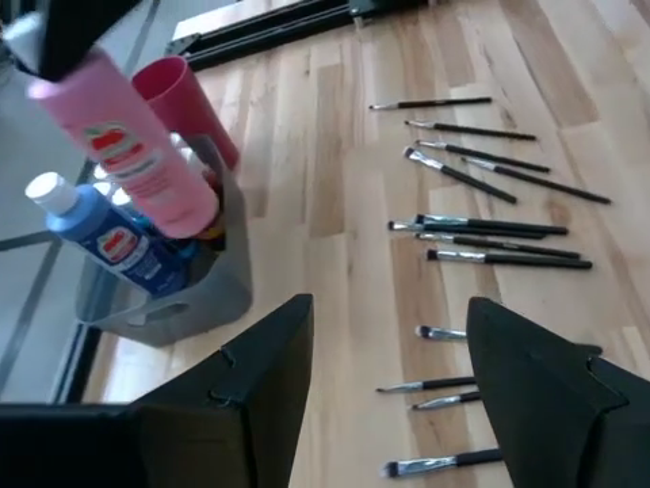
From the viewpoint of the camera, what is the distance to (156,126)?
31.4cm

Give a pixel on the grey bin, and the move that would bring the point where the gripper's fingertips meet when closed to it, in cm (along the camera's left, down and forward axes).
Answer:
[174,301], offset (14.3, 2.8, 26.6)

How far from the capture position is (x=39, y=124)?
2.824 metres

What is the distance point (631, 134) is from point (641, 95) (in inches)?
2.13

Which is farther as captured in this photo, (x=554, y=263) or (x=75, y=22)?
(x=554, y=263)

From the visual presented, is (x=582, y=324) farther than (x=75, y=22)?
Yes

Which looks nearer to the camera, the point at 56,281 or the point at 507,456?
the point at 507,456

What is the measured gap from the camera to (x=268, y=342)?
0.079 metres

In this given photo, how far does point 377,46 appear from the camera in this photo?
60.1cm

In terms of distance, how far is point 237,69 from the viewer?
2.255 feet

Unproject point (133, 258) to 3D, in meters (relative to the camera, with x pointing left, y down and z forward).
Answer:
(0.175, 0.013, 0.413)

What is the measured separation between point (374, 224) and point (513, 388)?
1.187 feet

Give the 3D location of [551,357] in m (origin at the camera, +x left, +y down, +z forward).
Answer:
(-0.038, 0.019, 0.071)

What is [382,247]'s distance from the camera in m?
0.419

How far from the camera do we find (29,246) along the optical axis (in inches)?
84.04

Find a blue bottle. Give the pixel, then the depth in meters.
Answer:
[109, 237], 0.386 meters

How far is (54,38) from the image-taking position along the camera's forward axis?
0.241 metres

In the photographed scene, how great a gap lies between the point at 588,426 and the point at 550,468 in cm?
1.5

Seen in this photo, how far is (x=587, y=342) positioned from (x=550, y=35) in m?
0.375
